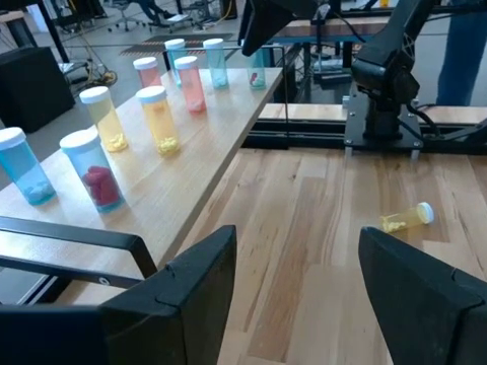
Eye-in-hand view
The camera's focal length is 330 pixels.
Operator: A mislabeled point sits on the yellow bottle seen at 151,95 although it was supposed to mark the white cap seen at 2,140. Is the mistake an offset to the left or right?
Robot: right
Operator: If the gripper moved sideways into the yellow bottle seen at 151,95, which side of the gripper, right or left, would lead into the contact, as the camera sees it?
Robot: left
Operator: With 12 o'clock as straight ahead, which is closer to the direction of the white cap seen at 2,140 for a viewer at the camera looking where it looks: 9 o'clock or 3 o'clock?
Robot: 9 o'clock
